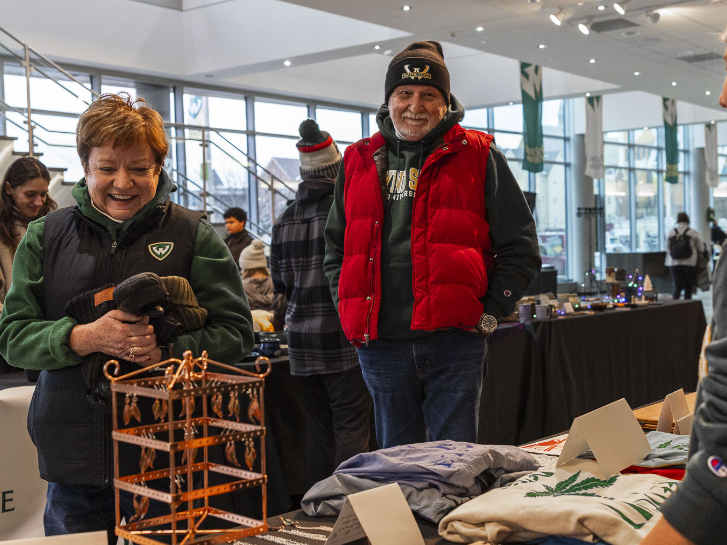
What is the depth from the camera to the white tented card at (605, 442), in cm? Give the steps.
Opposite edges: (557, 466), (640, 427)
True size across the view ≈ 15.6 cm
Size in the image = √((640 − 557)² + (466 − 427)²) = 92 px
Focal length ≈ 900 px
Distance = focal length × true size ÷ size in the image = 900 × 15.6 ÷ 92 = 152.6 cm
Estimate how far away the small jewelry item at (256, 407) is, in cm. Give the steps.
Opposite edges: (255, 387), (255, 423)
True size across the view ≈ 4.3 cm
Size in the image = 423 − 387 = 36 px
Distance = focal length × true size ÷ size in the image = 900 × 4.3 ÷ 36 = 107.5 cm
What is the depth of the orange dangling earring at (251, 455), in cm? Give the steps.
Opposite edges: (250, 437), (251, 469)
True size across the view ≈ 3.9 cm
Size in the image = √((251 − 250)² + (469 − 437)²) = 32 px
Distance = focal length × true size ÷ size in the image = 900 × 3.9 ÷ 32 = 109.7 cm
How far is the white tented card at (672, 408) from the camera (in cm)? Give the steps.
Opposite edges: (680, 388), (680, 434)
True size across the view ≈ 10.3 cm
Size in the image = 434 − 388 = 46 px
Distance = focal length × true size ÷ size in the image = 900 × 10.3 ÷ 46 = 201.5 cm
